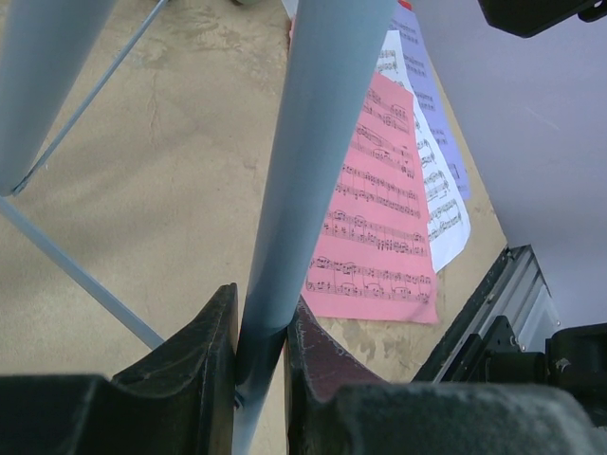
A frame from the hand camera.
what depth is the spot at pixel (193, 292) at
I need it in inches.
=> Looks like 10.7 inches.
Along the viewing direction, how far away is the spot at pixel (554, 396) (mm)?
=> 35 millimetres, roughly.
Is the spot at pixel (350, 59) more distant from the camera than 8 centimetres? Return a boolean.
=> false
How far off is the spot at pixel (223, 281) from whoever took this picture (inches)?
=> About 11.4 inches.
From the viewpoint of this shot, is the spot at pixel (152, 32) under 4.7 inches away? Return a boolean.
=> false
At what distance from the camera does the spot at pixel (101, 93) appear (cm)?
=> That's 26.1 centimetres.
